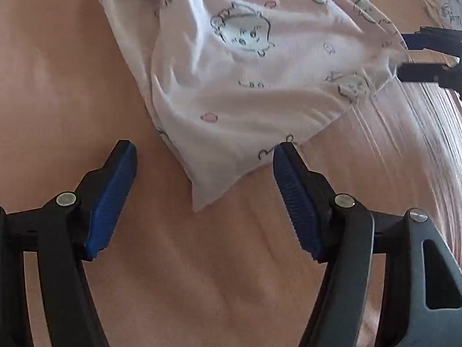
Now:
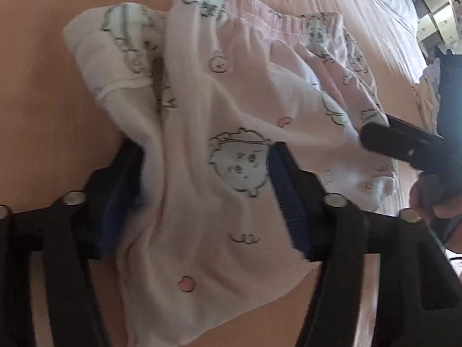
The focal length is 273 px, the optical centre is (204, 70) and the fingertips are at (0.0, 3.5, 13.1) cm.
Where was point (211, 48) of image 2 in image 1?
out of view
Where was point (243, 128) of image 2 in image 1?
[235, 3]
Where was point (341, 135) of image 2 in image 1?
[327, 12]
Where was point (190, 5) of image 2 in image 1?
out of view
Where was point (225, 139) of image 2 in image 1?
[225, 16]
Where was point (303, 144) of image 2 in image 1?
[294, 21]
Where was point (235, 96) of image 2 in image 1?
out of view
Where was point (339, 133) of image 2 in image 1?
[325, 11]
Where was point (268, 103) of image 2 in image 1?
out of view
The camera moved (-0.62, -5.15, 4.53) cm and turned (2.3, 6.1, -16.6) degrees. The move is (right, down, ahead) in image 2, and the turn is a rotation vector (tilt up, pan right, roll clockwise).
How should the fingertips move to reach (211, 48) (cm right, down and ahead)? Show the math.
Match in image 1: out of view, so can't triangulate
Depth ≈ 12.3 cm
Right of the camera = (x - centre x) × depth / focal length = (211 - 204) × 12.3 / 273 = 0.3 cm
Down from the camera = (y - centre y) × depth / focal length = (48 - 70) × 12.3 / 273 = -1.0 cm
Offset = (right, down, depth) - fingertips = (0.3, -1.0, 12.3) - (0.0, 3.5, 13.1) = (0.3, -4.5, -0.8) cm
Would closing now pinch that exact spot? no
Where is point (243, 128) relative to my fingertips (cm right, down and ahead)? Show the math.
Match in image 1: (235, 3)
Lens distortion: small
Without the rotation = (235, 3) rotated by (-2.3, -6.1, 16.6) degrees = (222, 22)
Shift in y = 22 - 128 = -106 px
Pixels from centre = 22 - 70 = -48 px
Depth = (focal length × move down - pixels from centre × move ahead) / shift = (273 × (-5.15) - (-48) × 4.53) / (-106) = (-1405.95 - (-217.44)) / (-106) = -1188.51 / (-106) = 11.2 cm
Right of the camera = (x - centre x) × depth / focal length = (243 - 204) × 11.2 / 273 = 1.6 cm
Down from the camera = (y - centre y) × depth / focal length = (128 - 70) × 11.2 / 273 = 2.4 cm
Offset = (right, down, depth) - fingertips = (1.6, 2.4, 11.2) - (0.0, 3.5, 13.1) = (1.6, -1.1, -1.9) cm
Would closing now pinch that exact spot? maybe
